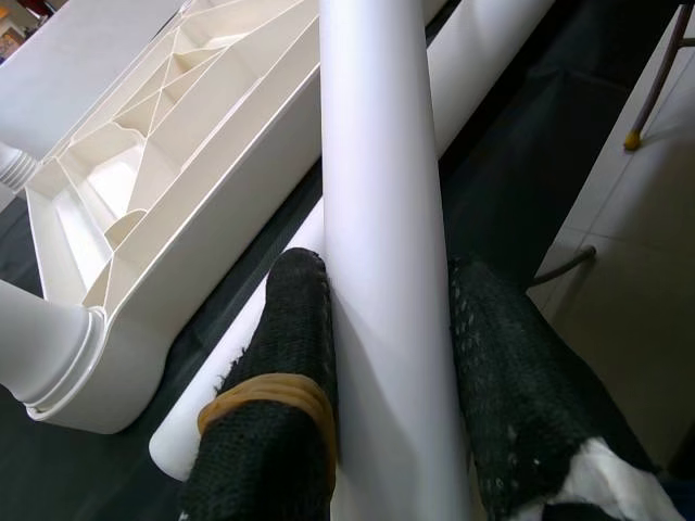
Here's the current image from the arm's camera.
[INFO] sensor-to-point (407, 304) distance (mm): 81
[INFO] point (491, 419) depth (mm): 63
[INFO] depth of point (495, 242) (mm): 177
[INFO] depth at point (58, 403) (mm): 188
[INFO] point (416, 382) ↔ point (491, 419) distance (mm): 16
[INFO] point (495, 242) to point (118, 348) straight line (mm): 173
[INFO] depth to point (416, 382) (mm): 76
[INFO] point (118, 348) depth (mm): 198
